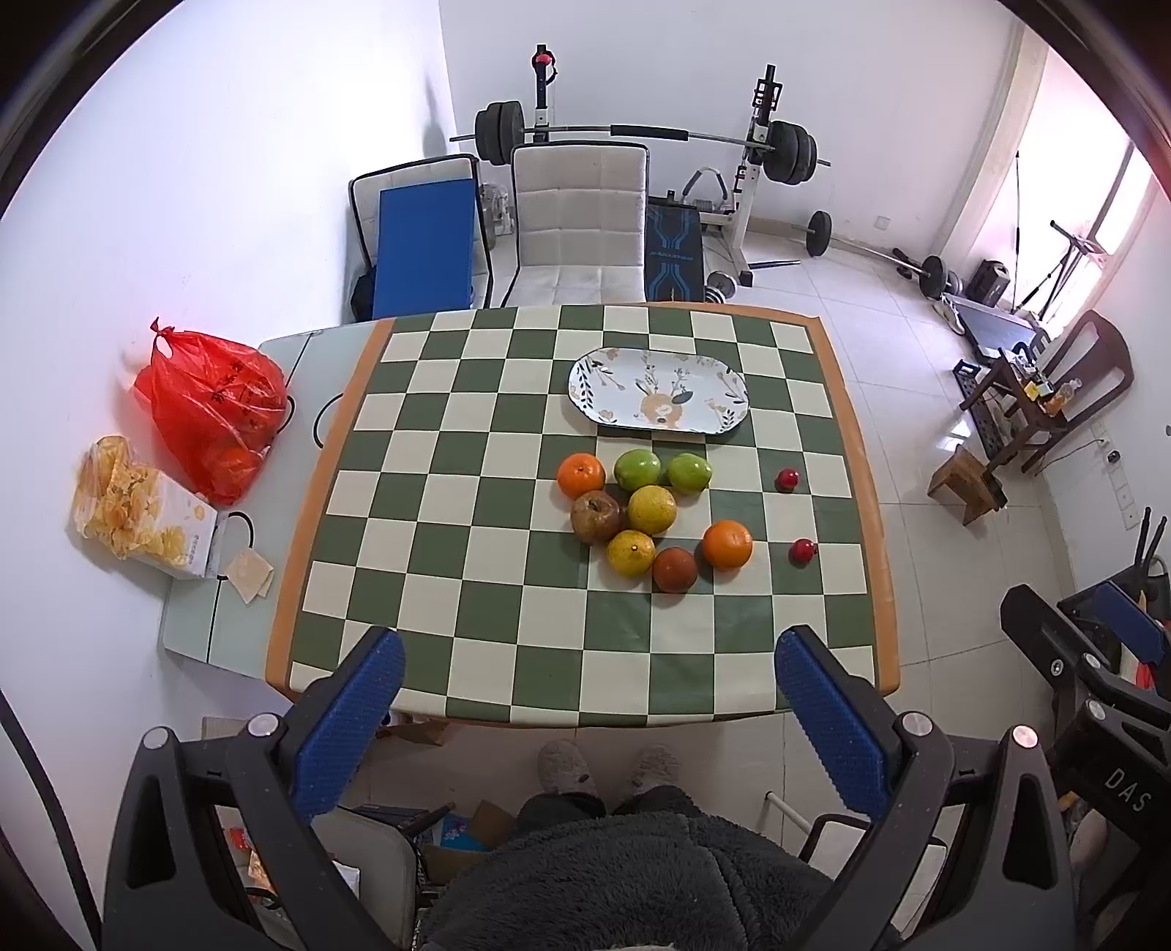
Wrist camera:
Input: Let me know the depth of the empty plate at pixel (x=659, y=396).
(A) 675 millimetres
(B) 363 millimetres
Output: A
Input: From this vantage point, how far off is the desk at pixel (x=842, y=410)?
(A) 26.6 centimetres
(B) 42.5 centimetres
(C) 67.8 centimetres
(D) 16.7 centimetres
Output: C
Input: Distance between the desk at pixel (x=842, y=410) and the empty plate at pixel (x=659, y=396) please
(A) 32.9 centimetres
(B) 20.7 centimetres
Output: A
